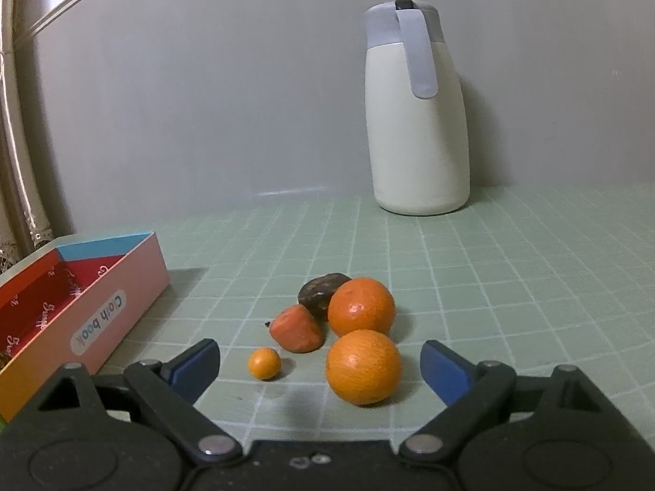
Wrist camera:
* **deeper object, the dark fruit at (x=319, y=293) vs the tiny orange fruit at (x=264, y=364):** dark fruit
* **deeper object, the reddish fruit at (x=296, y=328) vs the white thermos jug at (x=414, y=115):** white thermos jug
